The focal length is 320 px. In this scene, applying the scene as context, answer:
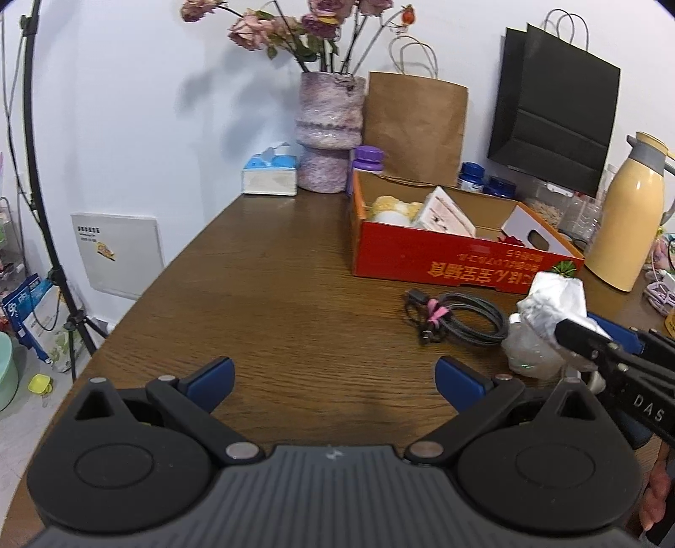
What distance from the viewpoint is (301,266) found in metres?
0.381

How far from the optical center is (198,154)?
27.85 inches

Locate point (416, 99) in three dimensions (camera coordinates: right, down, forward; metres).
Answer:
(0.159, -0.359, 0.534)

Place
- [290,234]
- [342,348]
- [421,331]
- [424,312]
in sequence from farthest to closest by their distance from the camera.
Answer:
[290,234] → [424,312] → [421,331] → [342,348]

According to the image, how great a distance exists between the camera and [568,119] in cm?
45.6

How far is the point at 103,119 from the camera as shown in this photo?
0.647 meters

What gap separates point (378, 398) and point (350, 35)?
68.3 centimetres

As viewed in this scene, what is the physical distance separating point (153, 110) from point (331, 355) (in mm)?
795

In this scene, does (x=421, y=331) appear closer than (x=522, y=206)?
Yes

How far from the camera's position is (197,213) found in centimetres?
79.9

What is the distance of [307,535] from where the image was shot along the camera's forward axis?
0.037 metres

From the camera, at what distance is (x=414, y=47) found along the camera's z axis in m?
0.525

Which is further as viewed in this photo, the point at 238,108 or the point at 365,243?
the point at 238,108

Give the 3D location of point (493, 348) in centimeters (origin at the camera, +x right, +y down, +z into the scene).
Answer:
(16.0, 6.9, 28.6)

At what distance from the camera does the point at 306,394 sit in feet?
0.752

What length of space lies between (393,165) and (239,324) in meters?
0.479

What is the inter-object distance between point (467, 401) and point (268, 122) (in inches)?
28.22

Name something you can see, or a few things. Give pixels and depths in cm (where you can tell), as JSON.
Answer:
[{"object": "translucent cup", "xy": [581, 216], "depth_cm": 65.3}, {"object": "brown table", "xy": [295, 295], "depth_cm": 33.1}, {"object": "crumpled white wad", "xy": [554, 297], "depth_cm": 18.9}, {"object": "coiled black cable", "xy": [460, 321]}, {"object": "tissue box", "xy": [270, 175], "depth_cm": 55.9}, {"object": "red cardboard box", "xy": [443, 261], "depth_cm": 35.3}]
